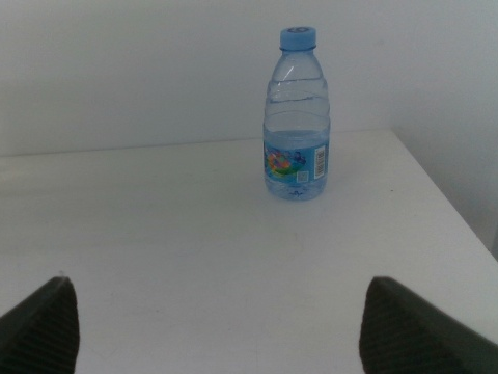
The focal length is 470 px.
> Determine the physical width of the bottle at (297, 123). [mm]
60 mm
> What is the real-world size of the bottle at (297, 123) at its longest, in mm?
166 mm
